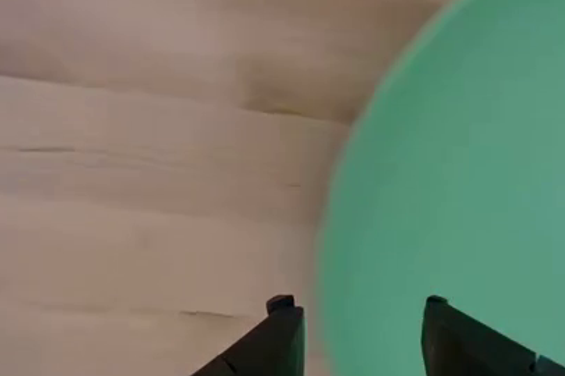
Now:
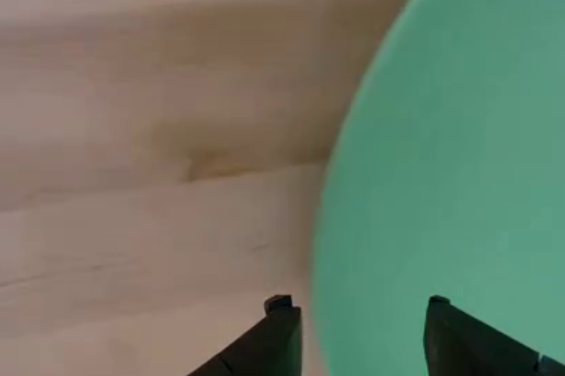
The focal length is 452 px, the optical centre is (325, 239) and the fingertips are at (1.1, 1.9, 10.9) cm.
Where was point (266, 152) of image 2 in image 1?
[316, 103]
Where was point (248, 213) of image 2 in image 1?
[288, 152]
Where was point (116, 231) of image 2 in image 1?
[175, 134]
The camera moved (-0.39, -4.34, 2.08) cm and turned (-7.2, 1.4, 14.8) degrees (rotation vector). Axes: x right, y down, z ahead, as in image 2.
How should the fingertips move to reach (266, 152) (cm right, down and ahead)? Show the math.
In image 1: (316, 103)
Lens distortion: small
Without the rotation = (316, 103) rotated by (7.2, -1.4, -14.8) degrees = (261, 47)
Shift in y = 47 - 152 = -105 px
Pixels from centre = 47 - 239 = -192 px
Depth = (focal length * move down - pixels from centre * move ahead) / shift = (452 * (-4.34) - (-192) * 2.08) / (-105) = (-1961.68 - (-399.36)) / (-105) = -1562.32 / (-105) = 14.9 cm
Right of the camera = (x - centre x) * depth / focal length = (266 - 325) * 14.9 / 452 = -1.9 cm
Down from the camera = (y - centre y) * depth / focal length = (152 - 239) * 14.9 / 452 = -2.9 cm
Offset = (right, down, depth) - fingertips = (-1.9, -2.9, 14.9) - (1.1, 1.9, 10.9) = (-3.0, -4.8, 4.0) cm
Would the fingertips close on that exact spot? no
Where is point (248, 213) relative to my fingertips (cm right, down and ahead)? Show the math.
In image 1: (288, 152)
Lens distortion: small
Without the rotation = (288, 152) rotated by (7.2, -1.4, -14.8) degrees = (246, 106)
Shift in y = 106 - 213 = -107 px
Pixels from centre = 106 - 239 = -133 px
Depth = (focal length * move down - pixels from centre * move ahead) / shift = (452 * (-4.34) - (-133) * 2.08) / (-107) = (-1961.68 - (-276.64)) / (-107) = -1685.04 / (-107) = 15.7 cm
Right of the camera = (x - centre x) * depth / focal length = (248 - 325) * 15.7 / 452 = -2.7 cm
Down from the camera = (y - centre y) * depth / focal length = (213 - 239) * 15.7 / 452 = -0.9 cm
Offset = (right, down, depth) - fingertips = (-2.7, -0.9, 15.7) - (1.1, 1.9, 10.9) = (-3.8, -2.8, 4.8) cm
Would the fingertips close on that exact spot? no
